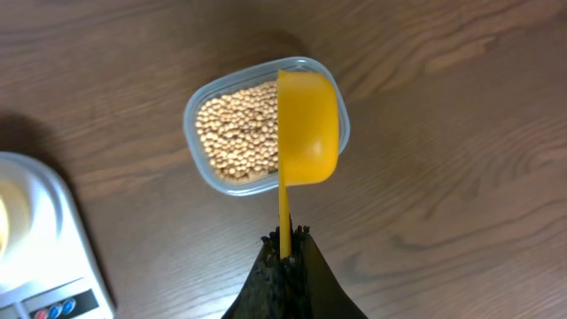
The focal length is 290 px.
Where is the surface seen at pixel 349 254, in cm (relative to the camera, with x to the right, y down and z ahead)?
(8.7, 12.2, 36.3)

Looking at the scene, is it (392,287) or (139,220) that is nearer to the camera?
(139,220)

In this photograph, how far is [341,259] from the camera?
14.26 inches

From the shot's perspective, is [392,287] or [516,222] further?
[516,222]

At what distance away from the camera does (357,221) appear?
36.7 cm

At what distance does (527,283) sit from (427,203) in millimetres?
183

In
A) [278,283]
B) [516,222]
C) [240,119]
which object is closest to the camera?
[278,283]

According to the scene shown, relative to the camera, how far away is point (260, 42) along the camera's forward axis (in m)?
0.364

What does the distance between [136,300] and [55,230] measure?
11.8cm

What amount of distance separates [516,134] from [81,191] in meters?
0.572

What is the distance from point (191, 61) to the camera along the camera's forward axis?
353mm

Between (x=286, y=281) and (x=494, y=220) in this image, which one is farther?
(x=494, y=220)

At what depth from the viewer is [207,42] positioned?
1.169 feet

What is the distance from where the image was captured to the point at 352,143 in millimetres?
371

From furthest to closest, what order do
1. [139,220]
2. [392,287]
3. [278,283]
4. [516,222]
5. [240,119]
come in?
[516,222] > [392,287] > [139,220] > [240,119] > [278,283]

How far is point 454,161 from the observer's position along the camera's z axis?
0.387 metres

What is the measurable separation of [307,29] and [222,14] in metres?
0.110

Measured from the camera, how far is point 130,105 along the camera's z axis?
1.122ft

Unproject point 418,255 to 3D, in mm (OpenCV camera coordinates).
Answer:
(180, 128, 374)

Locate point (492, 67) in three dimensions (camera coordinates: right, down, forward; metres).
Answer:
(0.297, -0.127, 0.400)

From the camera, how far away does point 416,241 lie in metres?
0.375

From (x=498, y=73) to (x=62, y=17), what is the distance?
57.1cm

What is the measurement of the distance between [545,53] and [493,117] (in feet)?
0.416
